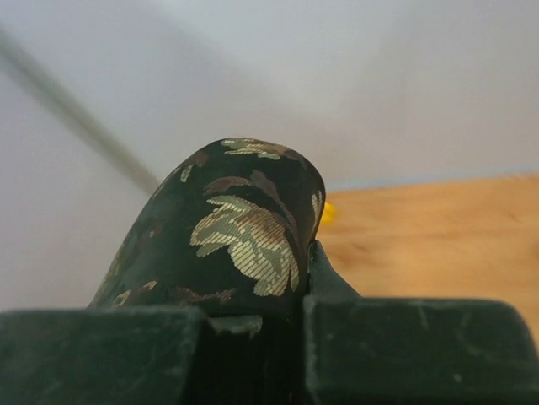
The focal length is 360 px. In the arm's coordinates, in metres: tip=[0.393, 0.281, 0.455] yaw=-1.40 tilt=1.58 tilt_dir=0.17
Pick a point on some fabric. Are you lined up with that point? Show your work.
Fabric: at (212, 255)
Spot straight below the gripper: (300, 244)
Gap right in the image: about 0.006 m (as if seen from straight overhead; perspective puts the point's pixel left of the landing spot)
Gap up in the image: about -0.041 m
Image right, in the arm's axes = (cos(yaw), sin(yaw)) = (cos(-1.40), sin(-1.40)) = (0.170, -0.985)
Image up, in the arm's axes = (-sin(yaw), cos(yaw)) = (0.985, 0.170)
Move = gap right * image right + gap up * image up = 0.006 * (0.170, -0.985) + (-0.041) * (0.985, 0.170) = (-0.039, -0.013) m
Goal = tip + move = (0.393, 0.281) + (-0.039, -0.013) = (0.354, 0.268) m
Length of the move = sqrt((-0.039)^2 + (-0.013)^2) = 0.041 m
Lined up (within 0.02 m)? 0.041 >= 0.02, so no
